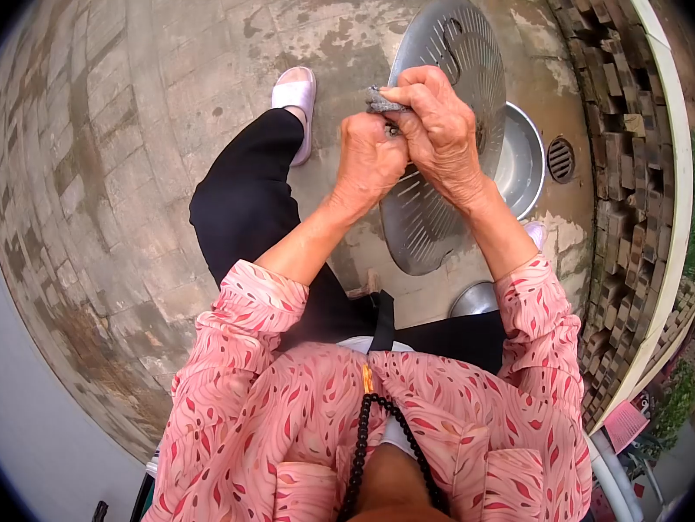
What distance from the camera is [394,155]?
0.214m

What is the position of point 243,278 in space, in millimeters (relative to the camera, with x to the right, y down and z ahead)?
(-98, 16, 240)

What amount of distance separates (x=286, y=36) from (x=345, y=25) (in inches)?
5.83

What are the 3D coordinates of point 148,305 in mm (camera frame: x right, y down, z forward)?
(-721, 164, 765)

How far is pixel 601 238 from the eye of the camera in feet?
2.180

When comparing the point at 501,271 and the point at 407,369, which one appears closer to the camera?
the point at 501,271

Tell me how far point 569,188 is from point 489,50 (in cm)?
65.0

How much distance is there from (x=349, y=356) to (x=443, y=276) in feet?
1.770

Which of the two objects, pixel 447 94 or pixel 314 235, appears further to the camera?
pixel 314 235

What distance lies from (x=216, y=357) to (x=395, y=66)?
0.308 m

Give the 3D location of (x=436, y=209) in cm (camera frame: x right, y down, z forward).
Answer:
(12.5, -7.2, 35.5)

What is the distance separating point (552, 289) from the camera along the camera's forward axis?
0.220m

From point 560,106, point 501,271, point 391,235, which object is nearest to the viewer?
point 501,271

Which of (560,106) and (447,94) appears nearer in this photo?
(447,94)

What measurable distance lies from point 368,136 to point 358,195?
5.2 centimetres

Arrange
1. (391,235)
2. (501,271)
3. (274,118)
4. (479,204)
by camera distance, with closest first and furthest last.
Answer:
1. (479,204)
2. (501,271)
3. (391,235)
4. (274,118)

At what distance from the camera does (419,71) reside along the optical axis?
174mm

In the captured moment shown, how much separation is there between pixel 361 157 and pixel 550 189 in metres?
0.811

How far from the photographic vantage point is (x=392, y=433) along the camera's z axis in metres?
0.184

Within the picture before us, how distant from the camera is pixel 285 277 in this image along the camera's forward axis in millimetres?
246

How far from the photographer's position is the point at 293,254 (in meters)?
0.243

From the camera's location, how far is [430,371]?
0.845 feet

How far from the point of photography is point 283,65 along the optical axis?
505 mm
